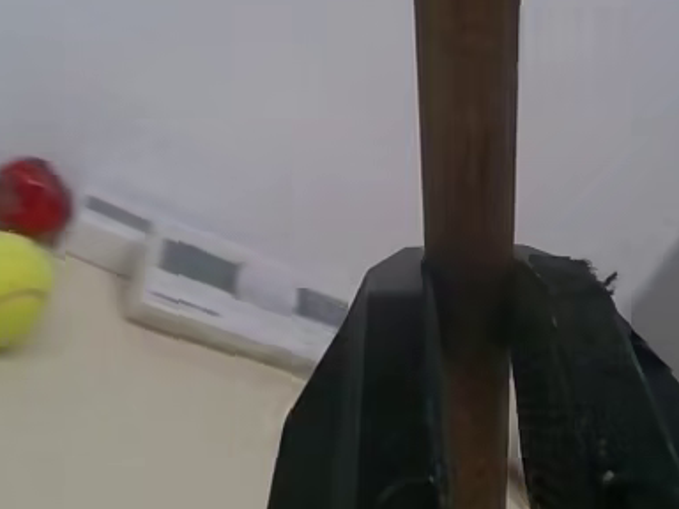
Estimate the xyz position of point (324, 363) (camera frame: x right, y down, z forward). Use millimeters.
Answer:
(-1, 12, 78)

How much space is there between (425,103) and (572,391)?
39mm

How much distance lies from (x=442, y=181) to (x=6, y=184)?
1.657 feet

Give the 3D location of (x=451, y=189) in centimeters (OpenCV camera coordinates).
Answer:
(1.4, -0.8, 8.8)

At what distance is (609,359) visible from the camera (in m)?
0.069

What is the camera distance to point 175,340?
1.772ft

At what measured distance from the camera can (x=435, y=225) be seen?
91mm

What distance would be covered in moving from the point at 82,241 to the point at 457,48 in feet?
1.715

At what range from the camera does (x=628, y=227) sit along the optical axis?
32.14 inches

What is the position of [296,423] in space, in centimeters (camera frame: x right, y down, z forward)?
(-0.4, 1.6, 7.0)

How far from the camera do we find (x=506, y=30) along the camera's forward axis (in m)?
0.080

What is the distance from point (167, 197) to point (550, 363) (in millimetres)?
575

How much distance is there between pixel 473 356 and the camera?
0.096 meters

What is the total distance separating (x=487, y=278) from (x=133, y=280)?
48.6 cm

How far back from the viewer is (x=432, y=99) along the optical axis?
0.085 m

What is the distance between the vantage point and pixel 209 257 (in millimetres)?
562

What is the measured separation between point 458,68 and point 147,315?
1.546ft

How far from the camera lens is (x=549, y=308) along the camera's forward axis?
0.080 metres
